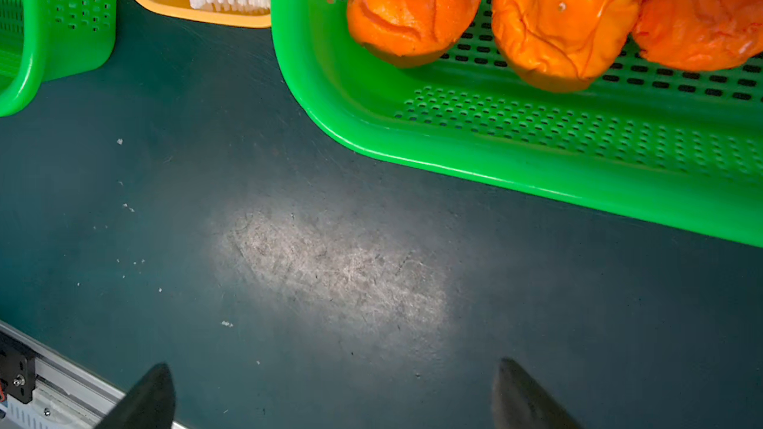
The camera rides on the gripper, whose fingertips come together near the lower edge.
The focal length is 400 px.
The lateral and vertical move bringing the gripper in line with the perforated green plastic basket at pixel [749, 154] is 194 mm right and 11 mm up.
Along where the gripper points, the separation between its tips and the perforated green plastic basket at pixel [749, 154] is 105 mm.
